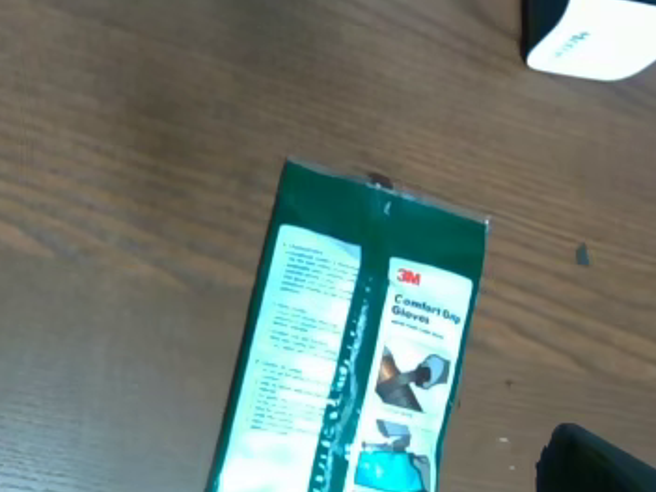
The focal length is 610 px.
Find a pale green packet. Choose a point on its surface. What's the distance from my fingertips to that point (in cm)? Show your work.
Where the fingertips would meet: at (255, 457), depth ≈ 9.5 cm
Pale green packet: at (328, 450), depth ≈ 34.5 cm
Forward = object depth - fingertip depth = 34.5 - 9.5 = 25.0 cm
Right of the fingertips ≈ 3.9 cm
Down from the fingertips ≈ 8.4 cm
Distance = sqrt(forward^2 + right^2 + down^2) = sqrt(25.0^2 + 3.9^2 + 8.4^2) = 26.7 cm
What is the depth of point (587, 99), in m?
0.436
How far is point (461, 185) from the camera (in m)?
0.403
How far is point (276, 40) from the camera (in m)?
0.387
